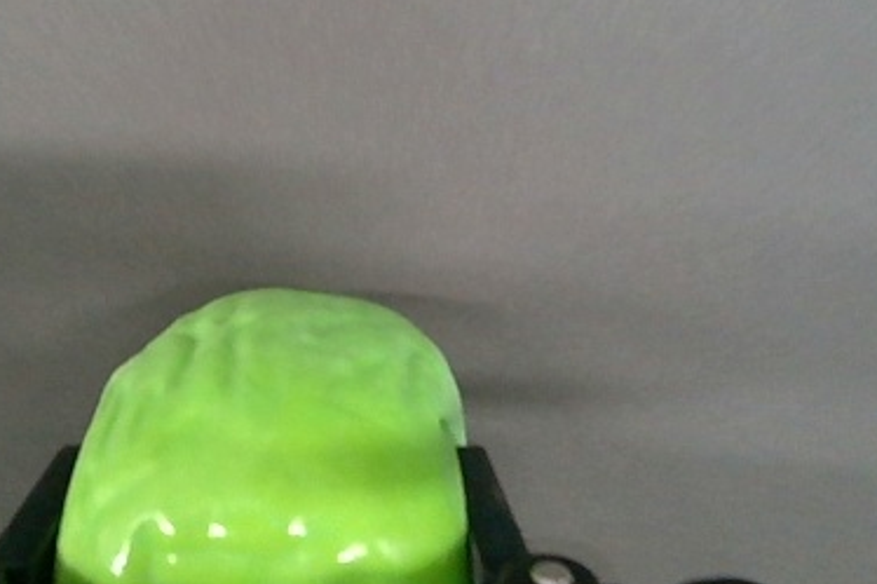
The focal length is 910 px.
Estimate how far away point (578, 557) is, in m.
0.20
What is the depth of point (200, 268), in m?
0.19
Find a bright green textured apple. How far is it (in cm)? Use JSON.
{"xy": [263, 507], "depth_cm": 11.6}
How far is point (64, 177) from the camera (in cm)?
18.5
